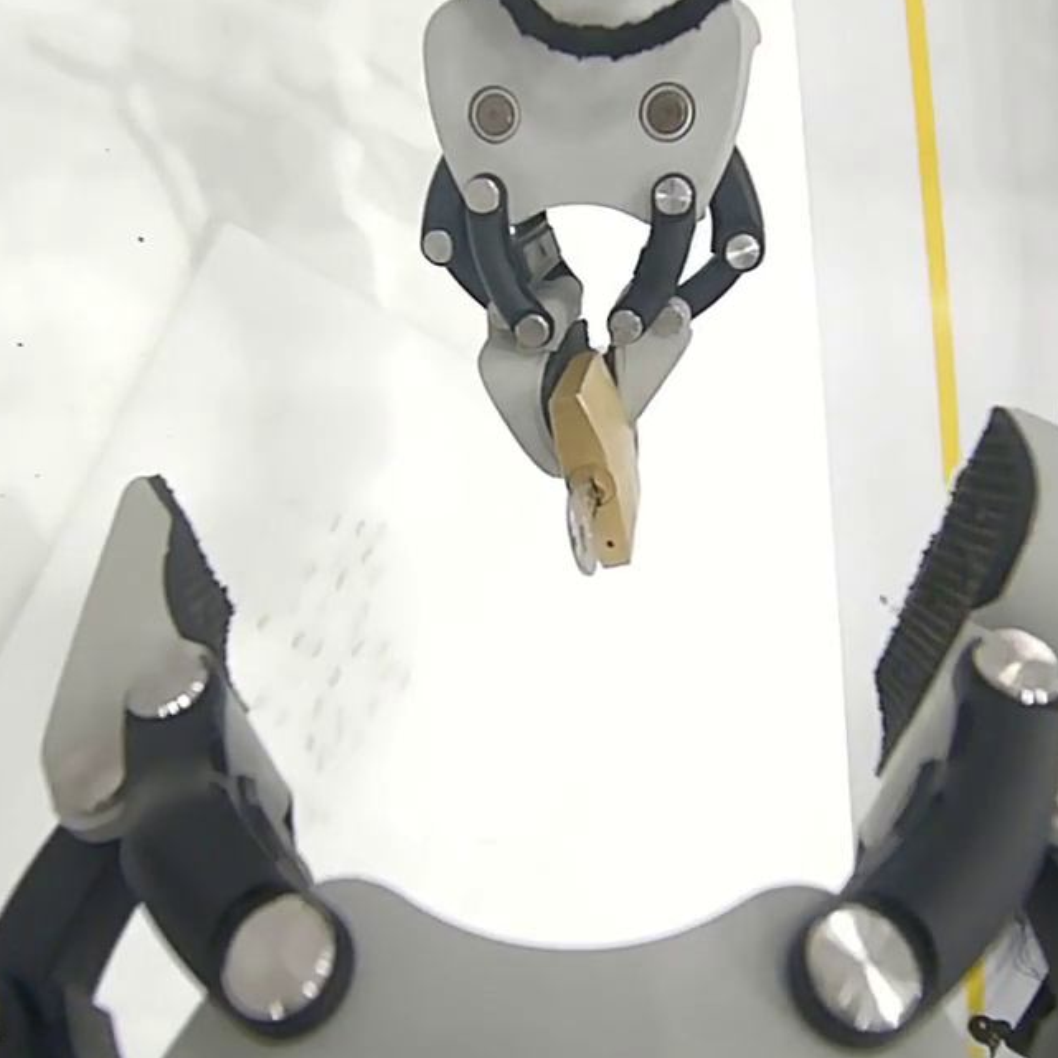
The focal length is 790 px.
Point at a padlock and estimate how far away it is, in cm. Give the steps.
Position in the image: (608, 462)
Opposite edges: (577, 354), (619, 565)
Span in pixels = sqrt((619 - 577)^2 + (565 - 354)^2) = 215 px
Actual span: about 5.2 cm
Depth = focal length * actual span / span in pixels = 790 * 5.2 / 215 = 19.1 cm
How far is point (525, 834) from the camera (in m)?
0.40
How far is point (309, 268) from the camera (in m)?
0.34
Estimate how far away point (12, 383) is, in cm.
27.5
